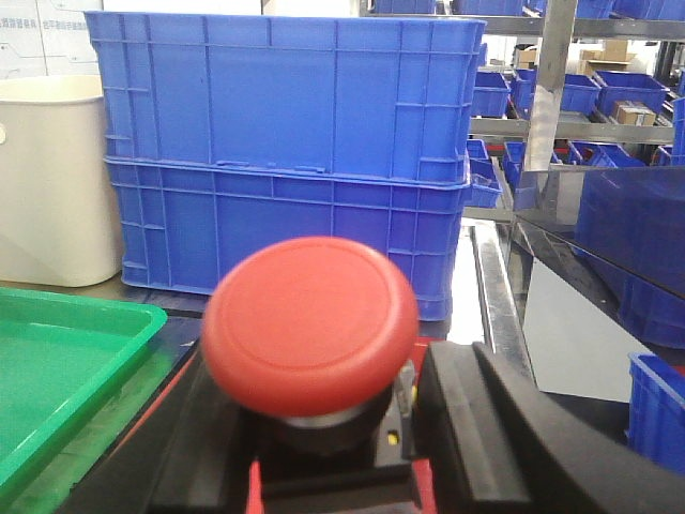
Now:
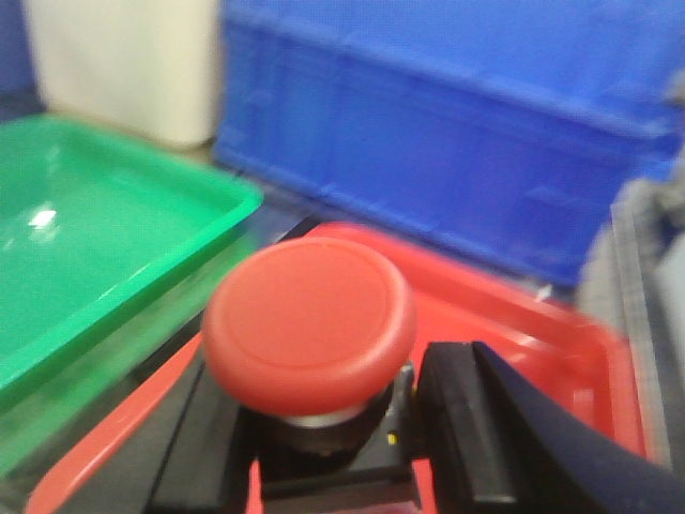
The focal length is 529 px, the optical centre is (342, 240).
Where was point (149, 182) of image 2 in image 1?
[63, 322]
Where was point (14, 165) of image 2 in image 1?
out of view
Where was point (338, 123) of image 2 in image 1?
[225, 229]
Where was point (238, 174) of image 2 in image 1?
[146, 294]
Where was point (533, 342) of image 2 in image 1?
hidden
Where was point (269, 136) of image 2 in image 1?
[167, 254]
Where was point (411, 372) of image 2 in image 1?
on the gripper
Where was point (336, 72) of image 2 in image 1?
[212, 189]
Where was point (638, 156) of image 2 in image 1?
[459, 202]
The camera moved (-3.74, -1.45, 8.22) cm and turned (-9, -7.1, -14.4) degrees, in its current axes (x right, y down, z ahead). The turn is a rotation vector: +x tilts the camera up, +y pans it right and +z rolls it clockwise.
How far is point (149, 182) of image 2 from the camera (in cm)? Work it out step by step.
In image 1: (63, 322)
Lens distortion: small
Corrected for the turn = (63, 322) rotated by (9, 7.1, 14.4) degrees = (141, 177)
Disparity in x = 141 - 149 = -8 px, too small to triangulate
Depth ≈ 51.6 cm
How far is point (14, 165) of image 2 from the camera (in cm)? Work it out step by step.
In image 1: out of view, so can't triangulate
Depth ≈ 50.0 cm
